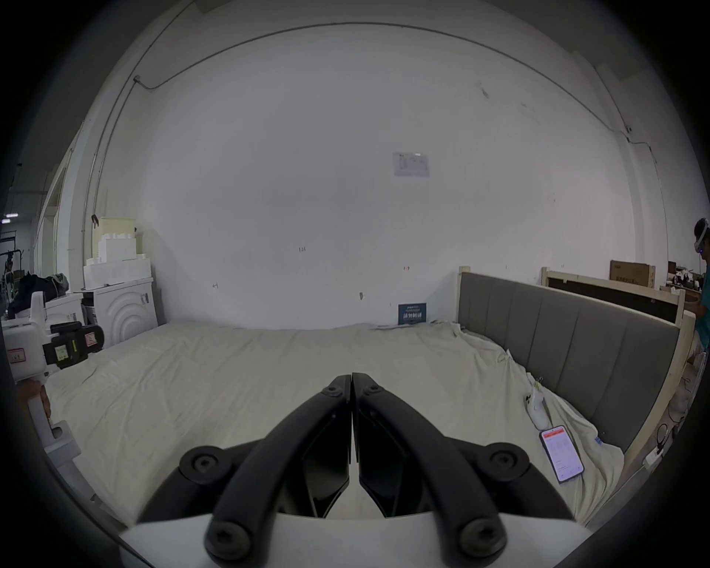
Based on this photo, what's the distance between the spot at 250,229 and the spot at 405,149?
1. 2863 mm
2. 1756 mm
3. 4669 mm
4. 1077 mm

4

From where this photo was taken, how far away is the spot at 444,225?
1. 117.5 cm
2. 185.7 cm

1

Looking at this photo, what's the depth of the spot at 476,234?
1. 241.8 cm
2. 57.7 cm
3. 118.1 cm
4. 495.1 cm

3

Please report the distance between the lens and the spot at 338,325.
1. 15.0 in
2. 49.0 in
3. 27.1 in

2

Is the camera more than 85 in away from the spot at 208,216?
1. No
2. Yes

1

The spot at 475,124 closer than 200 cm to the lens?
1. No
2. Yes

2

